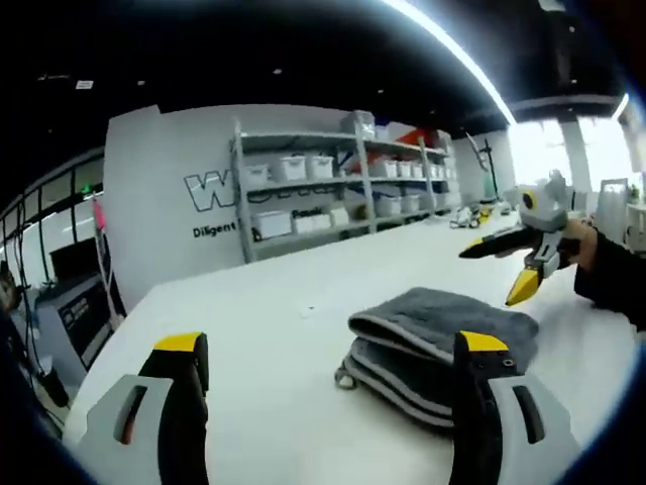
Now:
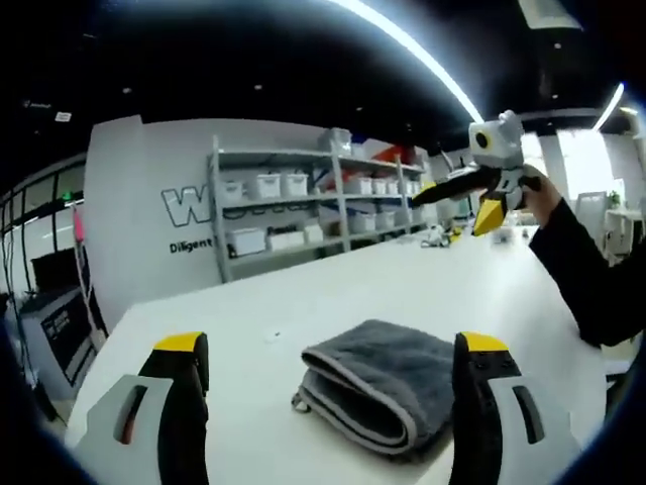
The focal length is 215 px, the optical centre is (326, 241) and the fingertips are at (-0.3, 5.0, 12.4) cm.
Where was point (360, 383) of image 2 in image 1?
[424, 344]
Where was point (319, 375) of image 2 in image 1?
[370, 343]
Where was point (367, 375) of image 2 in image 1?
[429, 336]
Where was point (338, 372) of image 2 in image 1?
[398, 335]
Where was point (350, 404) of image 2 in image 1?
[409, 373]
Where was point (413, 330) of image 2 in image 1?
[463, 297]
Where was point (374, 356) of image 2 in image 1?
[430, 320]
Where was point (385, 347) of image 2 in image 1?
[440, 311]
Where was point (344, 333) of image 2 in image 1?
[393, 300]
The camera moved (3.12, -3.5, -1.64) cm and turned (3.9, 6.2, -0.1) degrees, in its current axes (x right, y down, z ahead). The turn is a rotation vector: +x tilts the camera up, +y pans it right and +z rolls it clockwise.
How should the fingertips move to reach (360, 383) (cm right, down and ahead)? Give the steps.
In image 1: (424, 344)
Lens distortion: too large to triangulate
Estimated depth ≈ 15.8 cm
Right of the camera ≈ 3.0 cm
Down from the camera ≈ 12.5 cm
Offset = (right, down, depth) − fingertips = (3.0, 12.5, 15.8) − (-0.3, 5.0, 12.4) = (3.3, 7.5, 3.4) cm
Between the fingers? no
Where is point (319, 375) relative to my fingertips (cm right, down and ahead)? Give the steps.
In image 1: (370, 343)
Lens distortion: too large to triangulate
Estimated depth ≈ 21.5 cm
Right of the camera ≈ -0.8 cm
Down from the camera ≈ 15.6 cm
Offset = (right, down, depth) − fingertips = (-0.8, 15.6, 21.5) − (-0.3, 5.0, 12.4) = (-0.5, 10.6, 9.1) cm
Between the fingers? no
